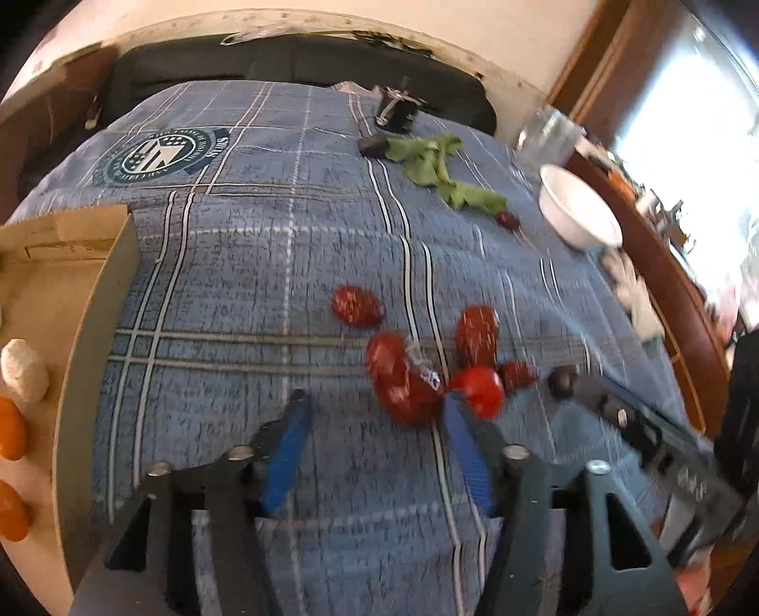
> Which side of the red cherry tomato @ (x=480, y=385) is the wrinkled date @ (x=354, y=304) on in the image, left or right?
left
> Is the wrinkled date wider than 0.31 inches across?
Yep.
